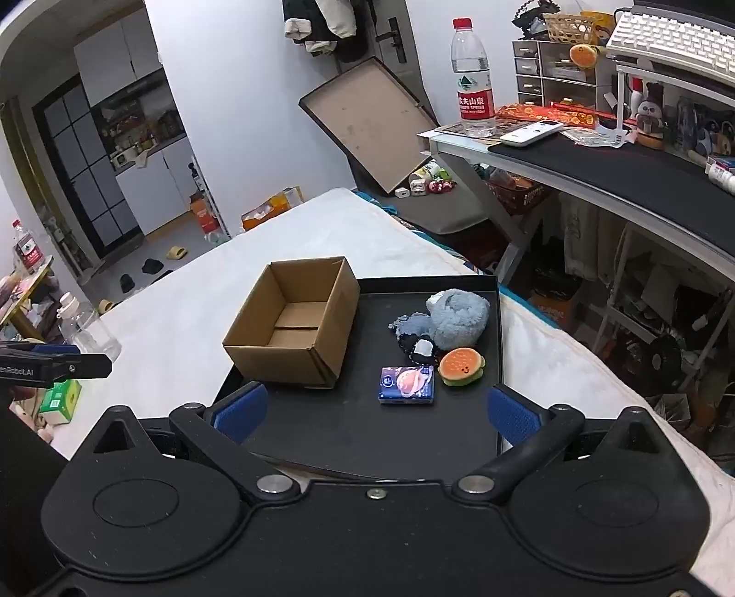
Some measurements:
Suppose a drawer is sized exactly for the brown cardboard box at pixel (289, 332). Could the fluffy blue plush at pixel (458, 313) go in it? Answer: yes
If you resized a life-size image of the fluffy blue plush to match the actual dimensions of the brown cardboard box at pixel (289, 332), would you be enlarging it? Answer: yes
